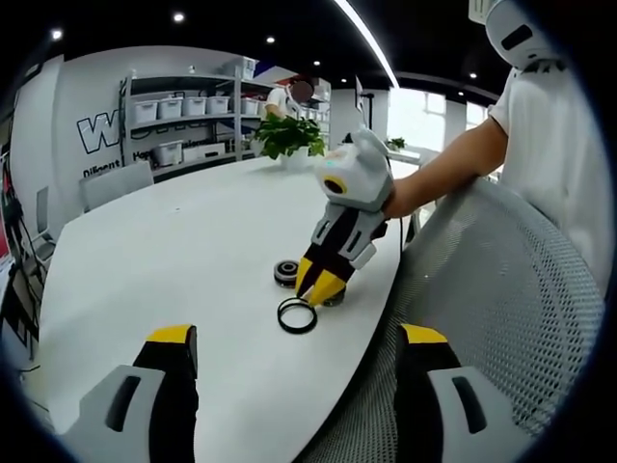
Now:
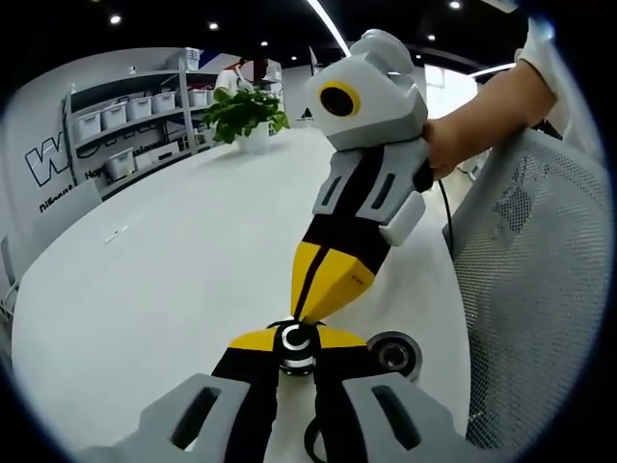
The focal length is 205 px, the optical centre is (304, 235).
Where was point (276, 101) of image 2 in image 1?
[317, 130]
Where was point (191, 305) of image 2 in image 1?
[237, 254]
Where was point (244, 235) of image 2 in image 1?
[274, 227]
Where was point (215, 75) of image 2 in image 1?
[268, 88]
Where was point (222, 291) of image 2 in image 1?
[256, 250]
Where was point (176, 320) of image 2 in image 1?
[226, 259]
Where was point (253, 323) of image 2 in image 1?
[269, 265]
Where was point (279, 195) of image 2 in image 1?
[302, 207]
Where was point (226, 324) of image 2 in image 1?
[255, 264]
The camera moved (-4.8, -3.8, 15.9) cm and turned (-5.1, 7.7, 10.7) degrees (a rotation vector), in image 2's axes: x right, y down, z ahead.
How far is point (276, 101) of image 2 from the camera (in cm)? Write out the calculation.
Match in image 1: (317, 130)
Lens distortion: too large to triangulate
Estimated depth ≈ 70.2 cm
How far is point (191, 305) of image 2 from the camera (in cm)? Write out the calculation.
Match in image 1: (237, 254)
Lens distortion: too large to triangulate
Estimated depth ≈ 16.7 cm
